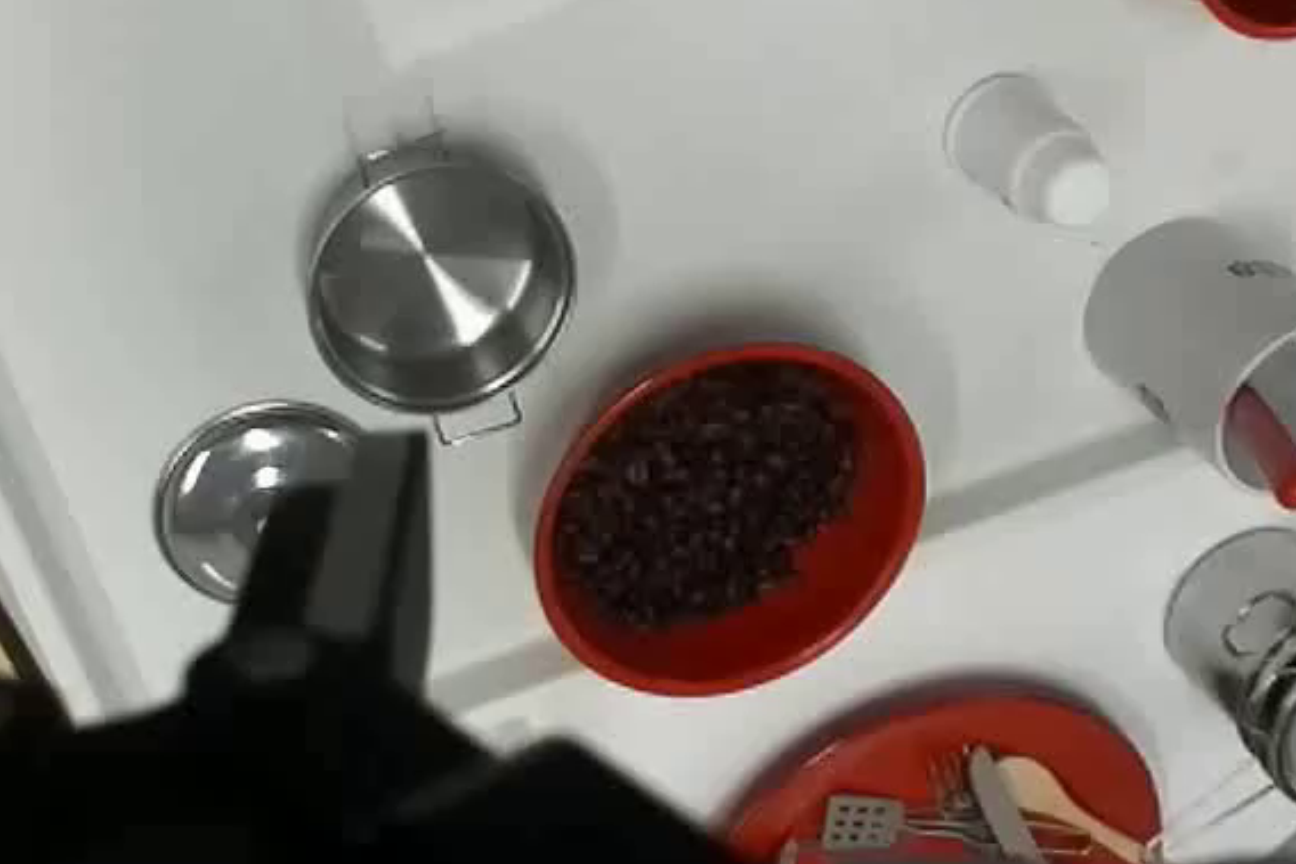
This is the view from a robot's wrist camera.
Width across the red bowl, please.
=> 16.3 cm
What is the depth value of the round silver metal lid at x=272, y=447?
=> 64.9 cm
